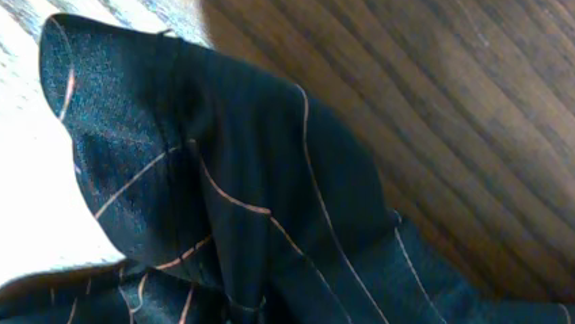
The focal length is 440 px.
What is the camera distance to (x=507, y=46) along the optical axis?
12.6 cm

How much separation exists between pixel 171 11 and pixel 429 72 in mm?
74

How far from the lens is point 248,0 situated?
0.385 feet

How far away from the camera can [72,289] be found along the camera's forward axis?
0.15m

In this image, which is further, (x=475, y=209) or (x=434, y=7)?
(x=475, y=209)

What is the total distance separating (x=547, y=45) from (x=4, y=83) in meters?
0.15

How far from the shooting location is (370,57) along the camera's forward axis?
125 mm

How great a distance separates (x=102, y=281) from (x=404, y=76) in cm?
12.0

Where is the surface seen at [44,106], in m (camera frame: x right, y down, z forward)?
(-0.073, -0.017, 0.126)

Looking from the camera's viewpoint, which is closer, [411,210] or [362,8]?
[362,8]

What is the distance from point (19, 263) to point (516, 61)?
0.565 ft

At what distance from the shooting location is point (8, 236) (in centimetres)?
14.4

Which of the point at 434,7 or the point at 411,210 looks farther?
the point at 411,210

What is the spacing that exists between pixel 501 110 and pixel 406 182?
1.34 inches

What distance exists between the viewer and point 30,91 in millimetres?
124

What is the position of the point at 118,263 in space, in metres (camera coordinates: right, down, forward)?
(-0.058, 0.035, 0.148)

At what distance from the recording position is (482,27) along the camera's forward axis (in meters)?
0.12

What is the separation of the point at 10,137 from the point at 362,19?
0.366 feet

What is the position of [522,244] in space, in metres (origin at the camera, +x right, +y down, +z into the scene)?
(0.077, 0.027, 0.153)

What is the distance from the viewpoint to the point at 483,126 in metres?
0.14

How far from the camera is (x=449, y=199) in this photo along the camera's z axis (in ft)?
0.47
